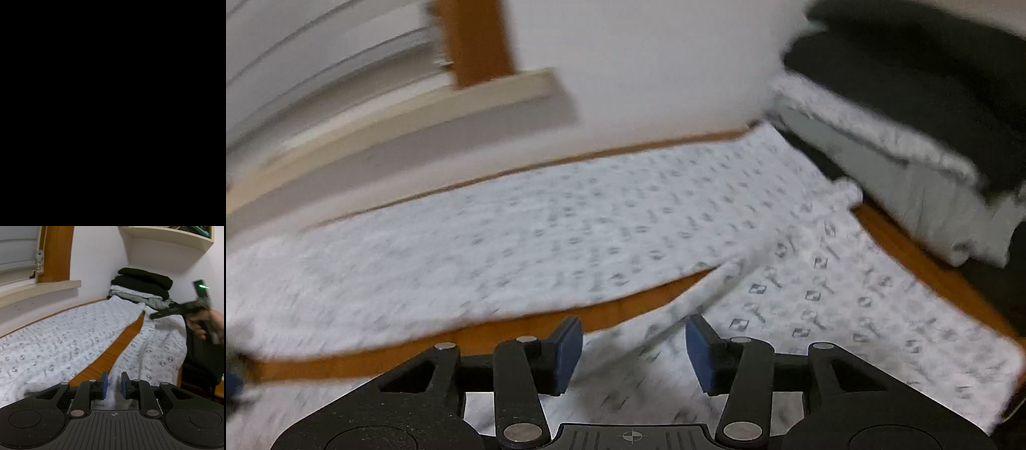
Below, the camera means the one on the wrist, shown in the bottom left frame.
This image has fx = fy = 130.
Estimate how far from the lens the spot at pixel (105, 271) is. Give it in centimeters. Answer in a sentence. The spot at pixel (105, 271) is at a depth of 61.9 centimeters.
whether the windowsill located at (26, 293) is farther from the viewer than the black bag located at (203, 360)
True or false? false
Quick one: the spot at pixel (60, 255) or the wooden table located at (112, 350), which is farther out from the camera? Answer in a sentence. Of the wooden table located at (112, 350) and the spot at pixel (60, 255), the more distant from the viewpoint is the spot at pixel (60, 255).
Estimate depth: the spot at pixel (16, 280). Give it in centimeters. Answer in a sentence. The distance between the lens and the spot at pixel (16, 280) is 32.1 centimeters.
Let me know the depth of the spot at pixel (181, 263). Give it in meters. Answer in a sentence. From the viewpoint of this photo, the spot at pixel (181, 263) is 0.677 meters away.
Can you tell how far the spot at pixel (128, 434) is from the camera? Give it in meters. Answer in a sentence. Measured from the camera, the spot at pixel (128, 434) is 0.043 meters away.
